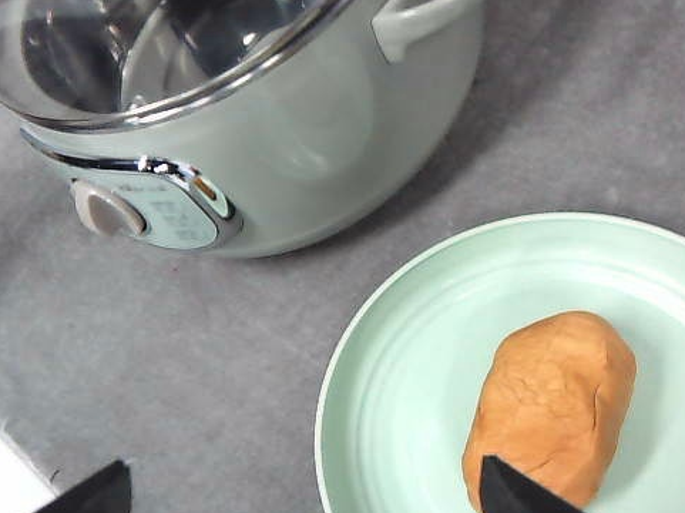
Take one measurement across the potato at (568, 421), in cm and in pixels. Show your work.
Real size ≈ 5.2 cm
Edge pixels: (480, 397), (620, 436)
Size in pixels = √((620 − 480)² + (436 − 397)²) = 145 px
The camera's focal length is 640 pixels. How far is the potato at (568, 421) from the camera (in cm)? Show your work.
Distance = focal length × real size ÷ size in pixels = 640 × 5.2 ÷ 145 = 23.0 cm
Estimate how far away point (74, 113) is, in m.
0.289
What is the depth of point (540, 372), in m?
0.240
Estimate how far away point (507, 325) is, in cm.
30.7
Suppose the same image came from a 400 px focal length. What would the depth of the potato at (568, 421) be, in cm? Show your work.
Distance = focal length × real size ÷ size in pixels = 400 × 5.2 ÷ 145 = 14.3 cm
